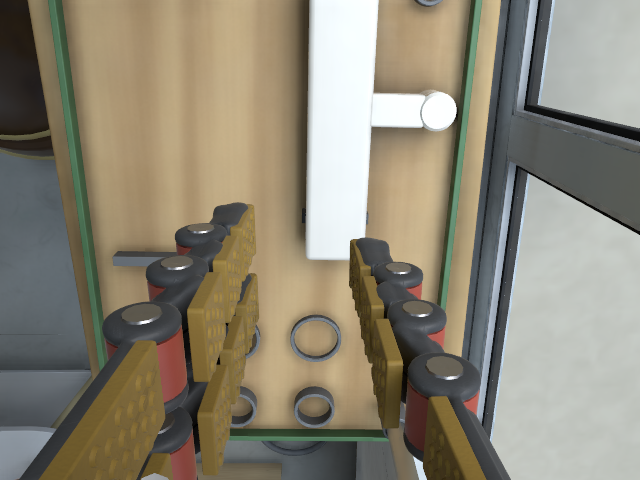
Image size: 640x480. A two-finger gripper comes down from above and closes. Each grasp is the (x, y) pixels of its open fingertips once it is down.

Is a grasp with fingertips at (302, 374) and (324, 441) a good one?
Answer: No

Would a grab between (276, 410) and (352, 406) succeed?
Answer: Yes

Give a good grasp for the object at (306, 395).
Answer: [[282, 405], [346, 403]]

